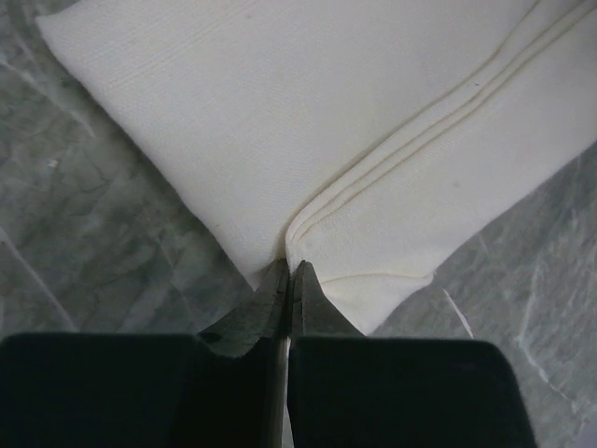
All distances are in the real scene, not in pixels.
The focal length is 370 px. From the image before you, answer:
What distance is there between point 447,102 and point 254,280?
115 mm

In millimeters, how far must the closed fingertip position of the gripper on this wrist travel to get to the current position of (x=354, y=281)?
33

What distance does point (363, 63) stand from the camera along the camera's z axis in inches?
5.55

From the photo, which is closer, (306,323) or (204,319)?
(306,323)

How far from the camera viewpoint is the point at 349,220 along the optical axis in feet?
0.509

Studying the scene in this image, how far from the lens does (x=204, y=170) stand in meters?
0.126

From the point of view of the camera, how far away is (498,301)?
0.826ft

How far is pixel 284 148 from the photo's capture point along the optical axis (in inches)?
5.35

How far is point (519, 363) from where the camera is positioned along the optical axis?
0.299 meters

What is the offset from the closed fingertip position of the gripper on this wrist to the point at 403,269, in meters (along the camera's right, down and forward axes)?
(0.052, 0.004, 0.027)

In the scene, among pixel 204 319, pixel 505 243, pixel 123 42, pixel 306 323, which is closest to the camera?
pixel 306 323

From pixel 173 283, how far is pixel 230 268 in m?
0.024

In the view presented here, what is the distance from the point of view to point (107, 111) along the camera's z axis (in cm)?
11.5

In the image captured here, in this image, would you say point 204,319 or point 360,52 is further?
point 204,319

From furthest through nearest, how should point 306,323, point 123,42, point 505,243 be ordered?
point 505,243
point 123,42
point 306,323

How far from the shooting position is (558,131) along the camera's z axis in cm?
19.3

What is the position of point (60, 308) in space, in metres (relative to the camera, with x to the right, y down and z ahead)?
(-0.089, 0.031, 0.132)

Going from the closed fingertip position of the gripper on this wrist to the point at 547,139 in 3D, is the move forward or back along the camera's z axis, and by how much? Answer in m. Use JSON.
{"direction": "forward", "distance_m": 0.042}

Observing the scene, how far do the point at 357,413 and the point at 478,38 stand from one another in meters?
0.178

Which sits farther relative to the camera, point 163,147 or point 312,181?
point 312,181

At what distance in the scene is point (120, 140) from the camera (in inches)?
4.78

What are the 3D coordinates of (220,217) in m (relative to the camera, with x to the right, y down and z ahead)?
(-0.031, -0.002, 0.134)

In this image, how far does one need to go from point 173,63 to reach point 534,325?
12.21 inches

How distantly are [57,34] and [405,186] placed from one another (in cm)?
13.4

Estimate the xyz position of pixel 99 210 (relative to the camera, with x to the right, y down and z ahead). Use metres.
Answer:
(-0.071, -0.004, 0.126)

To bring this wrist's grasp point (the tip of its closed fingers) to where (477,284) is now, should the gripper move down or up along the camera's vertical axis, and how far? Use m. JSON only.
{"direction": "down", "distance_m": 0.021}

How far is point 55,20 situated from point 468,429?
0.431 ft
